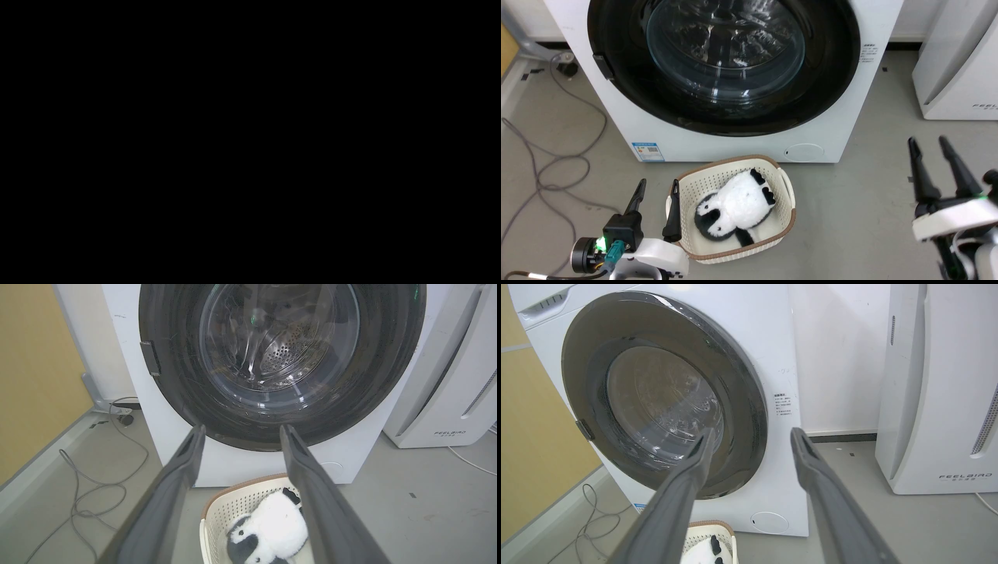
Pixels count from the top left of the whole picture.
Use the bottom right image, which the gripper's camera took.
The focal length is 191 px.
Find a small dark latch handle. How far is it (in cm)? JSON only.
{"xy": [584, 430], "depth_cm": 47.5}
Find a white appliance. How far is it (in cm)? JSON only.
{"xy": [940, 401], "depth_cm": 44.7}
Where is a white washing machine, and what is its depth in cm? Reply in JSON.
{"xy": [772, 353], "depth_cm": 32.9}
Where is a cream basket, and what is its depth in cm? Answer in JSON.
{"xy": [707, 533], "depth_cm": 55.0}
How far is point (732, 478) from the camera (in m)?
0.448
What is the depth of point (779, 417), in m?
0.386
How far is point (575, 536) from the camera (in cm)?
77.7
